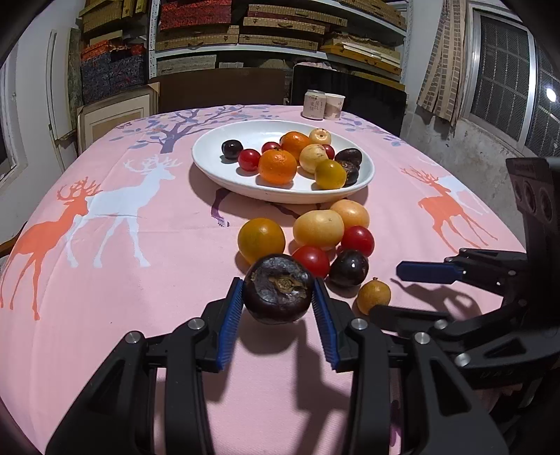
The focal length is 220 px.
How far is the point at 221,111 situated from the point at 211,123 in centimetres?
13.4

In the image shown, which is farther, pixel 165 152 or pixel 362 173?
pixel 165 152

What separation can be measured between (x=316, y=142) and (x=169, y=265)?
0.946 ft

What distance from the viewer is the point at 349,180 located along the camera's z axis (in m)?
0.256

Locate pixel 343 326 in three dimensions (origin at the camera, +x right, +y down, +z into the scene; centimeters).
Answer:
(2.7, 3.8, 7.8)

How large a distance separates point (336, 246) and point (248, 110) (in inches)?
22.46

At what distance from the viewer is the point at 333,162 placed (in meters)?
0.236

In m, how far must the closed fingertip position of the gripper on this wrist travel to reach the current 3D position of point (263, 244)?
0.035

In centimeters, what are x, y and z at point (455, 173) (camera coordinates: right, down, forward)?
(130.1, -41.9, 112.4)

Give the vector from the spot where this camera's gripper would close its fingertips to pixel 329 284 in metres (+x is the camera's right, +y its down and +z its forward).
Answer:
(0.042, 0.007, 0.032)

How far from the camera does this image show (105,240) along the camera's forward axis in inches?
6.49

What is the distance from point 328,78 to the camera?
1.140m

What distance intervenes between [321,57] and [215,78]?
747 millimetres

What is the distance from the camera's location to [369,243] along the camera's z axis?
0.172m

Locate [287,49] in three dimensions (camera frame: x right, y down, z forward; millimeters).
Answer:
(70, -1192, 1049)

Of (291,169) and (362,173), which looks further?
(362,173)

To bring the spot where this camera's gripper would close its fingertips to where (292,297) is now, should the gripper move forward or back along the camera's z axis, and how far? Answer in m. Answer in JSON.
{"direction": "back", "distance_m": 0.024}

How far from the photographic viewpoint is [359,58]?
1088 mm

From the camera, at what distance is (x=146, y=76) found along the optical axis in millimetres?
962

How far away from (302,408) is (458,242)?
278 millimetres

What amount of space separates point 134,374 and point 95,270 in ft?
0.484

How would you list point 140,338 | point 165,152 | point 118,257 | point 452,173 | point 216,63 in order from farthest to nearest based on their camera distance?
point 452,173
point 216,63
point 165,152
point 118,257
point 140,338

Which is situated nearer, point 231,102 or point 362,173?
point 362,173

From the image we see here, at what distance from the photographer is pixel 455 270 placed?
0.123 m

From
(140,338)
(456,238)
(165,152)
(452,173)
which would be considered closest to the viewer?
(140,338)

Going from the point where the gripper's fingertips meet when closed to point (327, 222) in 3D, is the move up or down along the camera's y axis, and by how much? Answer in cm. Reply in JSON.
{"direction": "up", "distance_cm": 4.1}

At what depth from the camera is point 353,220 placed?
19.4 cm
